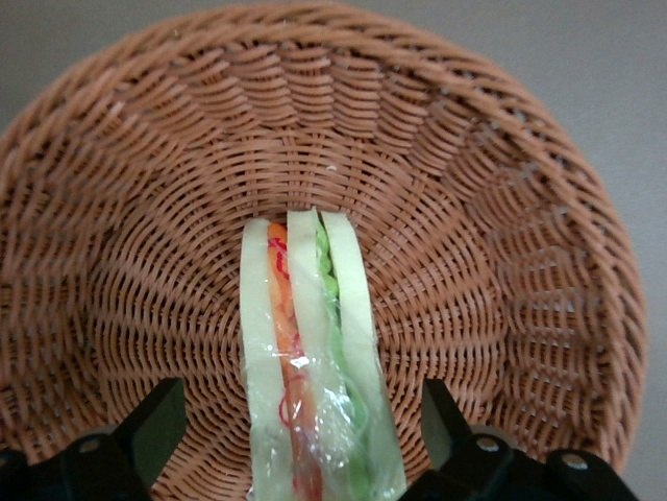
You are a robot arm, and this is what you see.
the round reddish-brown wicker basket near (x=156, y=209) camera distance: 20.3 cm
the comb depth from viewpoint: not found
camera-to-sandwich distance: 15.6 cm
